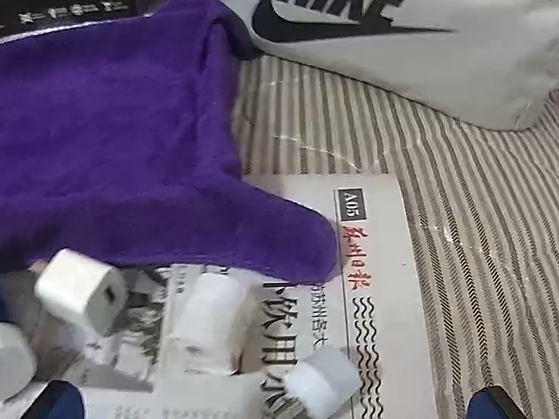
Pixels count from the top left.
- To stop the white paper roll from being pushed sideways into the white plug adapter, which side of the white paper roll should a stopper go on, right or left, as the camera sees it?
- Left
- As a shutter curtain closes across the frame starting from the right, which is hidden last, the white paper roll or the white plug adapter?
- The white plug adapter
